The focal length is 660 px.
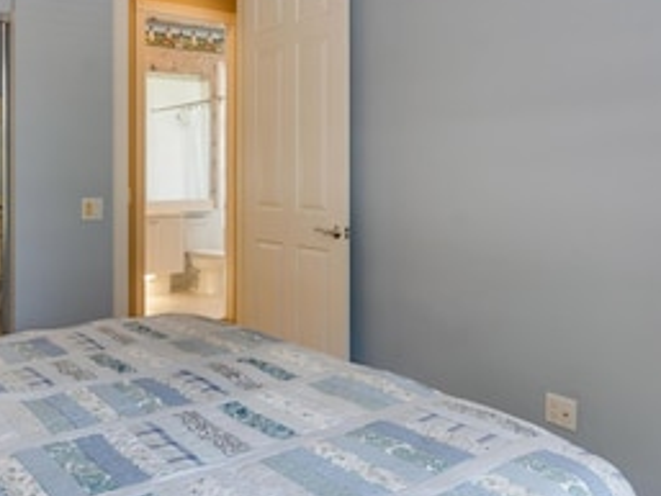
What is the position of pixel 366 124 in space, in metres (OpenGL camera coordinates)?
(0.14, 0.59, -3.14)

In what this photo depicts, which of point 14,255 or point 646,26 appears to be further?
point 14,255

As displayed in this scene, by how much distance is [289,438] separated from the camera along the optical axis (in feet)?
4.31

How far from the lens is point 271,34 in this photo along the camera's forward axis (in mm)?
3367

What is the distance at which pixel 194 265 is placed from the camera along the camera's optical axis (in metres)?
6.10

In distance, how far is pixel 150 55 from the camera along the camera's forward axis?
5.35 m

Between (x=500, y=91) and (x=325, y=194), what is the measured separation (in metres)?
0.92

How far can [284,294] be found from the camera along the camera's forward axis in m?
3.43

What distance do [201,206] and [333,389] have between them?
15.5ft

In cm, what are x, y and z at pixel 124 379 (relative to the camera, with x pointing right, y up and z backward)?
(-51, -31, -156)

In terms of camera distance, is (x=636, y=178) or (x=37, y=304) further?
(x=37, y=304)

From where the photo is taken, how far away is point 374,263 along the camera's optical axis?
318 cm

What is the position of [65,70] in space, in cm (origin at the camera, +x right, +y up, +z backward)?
(-126, 84, -288)

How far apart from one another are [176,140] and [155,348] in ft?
15.2

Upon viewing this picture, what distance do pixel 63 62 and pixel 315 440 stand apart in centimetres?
234

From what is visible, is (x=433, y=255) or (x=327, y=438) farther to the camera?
(x=433, y=255)

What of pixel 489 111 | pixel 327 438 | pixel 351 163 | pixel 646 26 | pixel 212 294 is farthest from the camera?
pixel 212 294

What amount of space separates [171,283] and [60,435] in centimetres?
510

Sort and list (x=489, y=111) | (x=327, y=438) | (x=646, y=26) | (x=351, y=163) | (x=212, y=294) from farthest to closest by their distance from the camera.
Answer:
(x=212, y=294) → (x=351, y=163) → (x=489, y=111) → (x=646, y=26) → (x=327, y=438)

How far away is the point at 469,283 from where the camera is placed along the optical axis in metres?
2.83

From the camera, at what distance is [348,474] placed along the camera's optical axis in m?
1.19

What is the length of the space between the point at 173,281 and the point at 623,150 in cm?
463

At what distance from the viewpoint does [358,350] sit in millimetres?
3294
